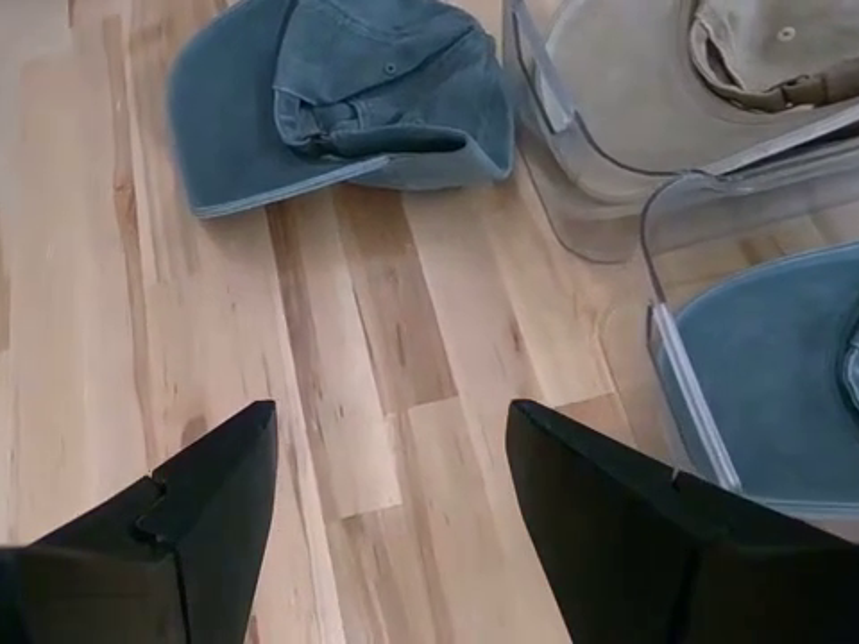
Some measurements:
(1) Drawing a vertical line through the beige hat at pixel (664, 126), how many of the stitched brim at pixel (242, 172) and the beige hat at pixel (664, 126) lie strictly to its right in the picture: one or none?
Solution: None
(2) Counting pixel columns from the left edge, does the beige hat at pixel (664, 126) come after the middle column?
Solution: Yes
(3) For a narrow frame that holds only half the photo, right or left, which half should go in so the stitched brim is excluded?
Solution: Right
